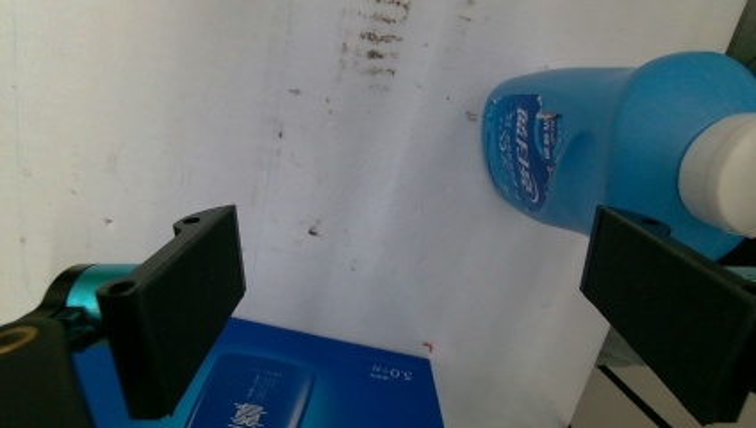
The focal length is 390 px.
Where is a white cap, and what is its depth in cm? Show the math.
Location: (717, 168)
Edges: (717, 122), (717, 225)
Span in the image = 225 - 122 = 103 px
Real span ≈ 2.8 cm
Depth = focal length * real span / span in the image = 390 * 2.8 / 103 = 10.6 cm
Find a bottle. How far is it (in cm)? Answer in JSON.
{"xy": [628, 138], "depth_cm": 12.3}
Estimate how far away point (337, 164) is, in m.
0.28
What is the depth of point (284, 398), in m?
0.24
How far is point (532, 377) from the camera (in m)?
0.33
